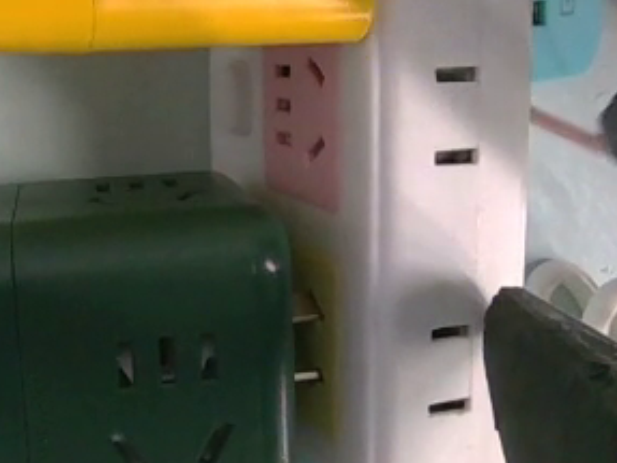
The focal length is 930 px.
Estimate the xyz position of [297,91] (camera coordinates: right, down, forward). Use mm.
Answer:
(-2, -24, 159)

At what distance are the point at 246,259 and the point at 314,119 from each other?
0.092 feet

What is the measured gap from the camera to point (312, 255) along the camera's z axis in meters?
0.161

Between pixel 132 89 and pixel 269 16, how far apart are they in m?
0.081

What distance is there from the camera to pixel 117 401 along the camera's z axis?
14.0 centimetres

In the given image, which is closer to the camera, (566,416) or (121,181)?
(566,416)

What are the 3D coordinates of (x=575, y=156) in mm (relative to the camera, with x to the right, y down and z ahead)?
(73, -21, 266)

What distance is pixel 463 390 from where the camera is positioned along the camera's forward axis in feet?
0.514

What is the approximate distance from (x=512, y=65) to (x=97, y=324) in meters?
0.076

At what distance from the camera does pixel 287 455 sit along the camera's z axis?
15.2 centimetres

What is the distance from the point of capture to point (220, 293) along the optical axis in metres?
0.142

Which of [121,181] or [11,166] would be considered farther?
[11,166]

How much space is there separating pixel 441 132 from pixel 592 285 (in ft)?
0.443

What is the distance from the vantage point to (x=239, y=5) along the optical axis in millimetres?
128

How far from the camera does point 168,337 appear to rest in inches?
5.55

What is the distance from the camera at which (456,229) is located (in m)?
0.150

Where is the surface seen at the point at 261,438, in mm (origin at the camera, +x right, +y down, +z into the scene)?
(-8, 33, 149)

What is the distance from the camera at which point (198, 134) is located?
0.700 feet

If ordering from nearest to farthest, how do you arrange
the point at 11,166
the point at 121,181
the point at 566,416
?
1. the point at 566,416
2. the point at 121,181
3. the point at 11,166

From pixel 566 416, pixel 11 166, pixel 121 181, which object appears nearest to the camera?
pixel 566 416

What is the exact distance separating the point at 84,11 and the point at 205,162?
0.097 meters
